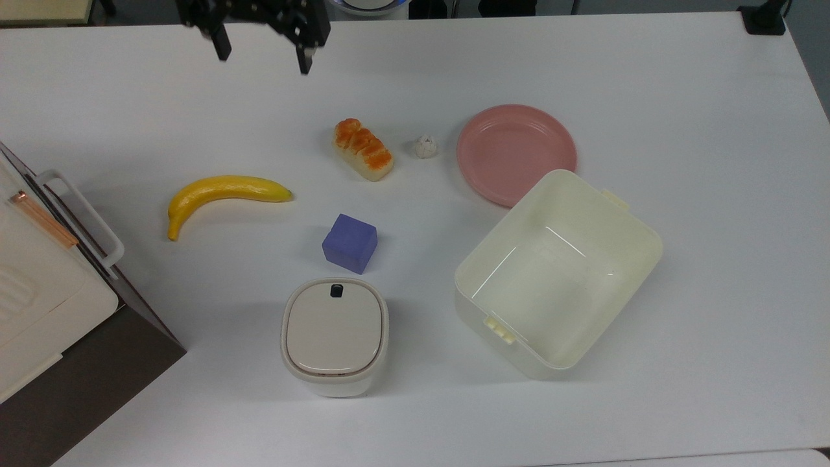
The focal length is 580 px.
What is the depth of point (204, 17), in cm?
59.6
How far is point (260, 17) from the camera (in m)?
0.560
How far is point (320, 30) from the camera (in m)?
0.571
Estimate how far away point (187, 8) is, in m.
0.577
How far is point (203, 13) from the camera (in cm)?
59.8
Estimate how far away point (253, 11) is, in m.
0.554
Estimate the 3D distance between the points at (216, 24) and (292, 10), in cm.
7.8
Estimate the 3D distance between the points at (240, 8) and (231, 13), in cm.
1.4
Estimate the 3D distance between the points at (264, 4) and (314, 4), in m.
0.048
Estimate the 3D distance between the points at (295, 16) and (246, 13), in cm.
4.7
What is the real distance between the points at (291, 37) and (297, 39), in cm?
0.6
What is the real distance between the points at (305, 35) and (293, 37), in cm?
1.3
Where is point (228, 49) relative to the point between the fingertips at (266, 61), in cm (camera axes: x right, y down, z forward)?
-4.2, -1.3, 0.2
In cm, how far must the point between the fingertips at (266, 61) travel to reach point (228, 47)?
4.4
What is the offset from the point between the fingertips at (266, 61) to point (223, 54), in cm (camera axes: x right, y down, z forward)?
-4.5, -0.5, -0.8
